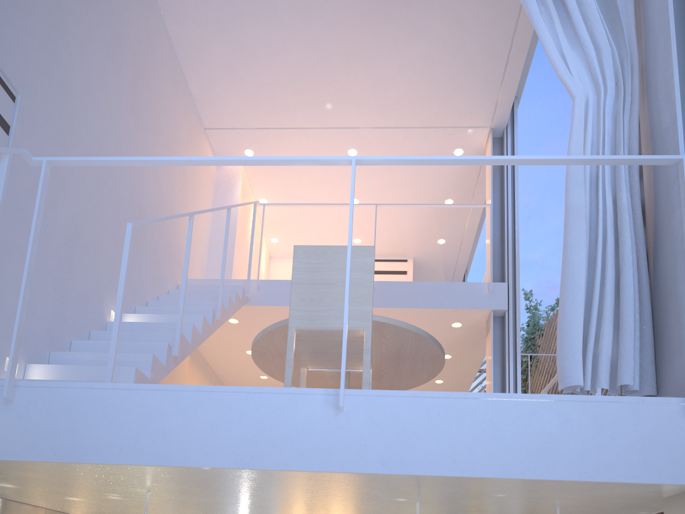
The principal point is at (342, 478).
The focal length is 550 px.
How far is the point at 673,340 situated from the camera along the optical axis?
3.66 feet

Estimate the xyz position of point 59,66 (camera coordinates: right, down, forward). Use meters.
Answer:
(-0.98, -1.42, 1.90)

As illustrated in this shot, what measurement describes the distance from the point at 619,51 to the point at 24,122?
67.6 inches

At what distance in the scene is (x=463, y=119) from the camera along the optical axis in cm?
323

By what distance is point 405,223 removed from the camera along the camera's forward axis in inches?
164

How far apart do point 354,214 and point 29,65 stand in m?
2.68

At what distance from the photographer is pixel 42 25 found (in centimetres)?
180

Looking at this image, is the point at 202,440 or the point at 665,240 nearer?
the point at 202,440

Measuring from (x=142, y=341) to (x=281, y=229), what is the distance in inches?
108

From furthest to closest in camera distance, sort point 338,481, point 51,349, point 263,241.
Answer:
point 263,241, point 51,349, point 338,481

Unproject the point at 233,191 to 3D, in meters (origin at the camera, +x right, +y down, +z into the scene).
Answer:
(-0.72, -1.88, 3.62)

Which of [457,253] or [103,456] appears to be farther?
[457,253]

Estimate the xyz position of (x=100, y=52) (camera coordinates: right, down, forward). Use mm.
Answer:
(-951, -1669, 2158)

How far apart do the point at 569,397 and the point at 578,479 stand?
6.2 inches

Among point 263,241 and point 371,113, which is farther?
point 263,241

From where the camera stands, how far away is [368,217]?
13.5ft

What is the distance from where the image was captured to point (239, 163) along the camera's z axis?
1156 mm

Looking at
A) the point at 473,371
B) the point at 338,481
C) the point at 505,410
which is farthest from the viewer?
the point at 473,371

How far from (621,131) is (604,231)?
236 mm

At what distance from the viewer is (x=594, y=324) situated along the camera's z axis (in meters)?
1.18

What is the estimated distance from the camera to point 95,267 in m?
2.18

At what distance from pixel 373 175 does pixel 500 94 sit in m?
0.94

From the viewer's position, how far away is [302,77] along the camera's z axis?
9.90 ft
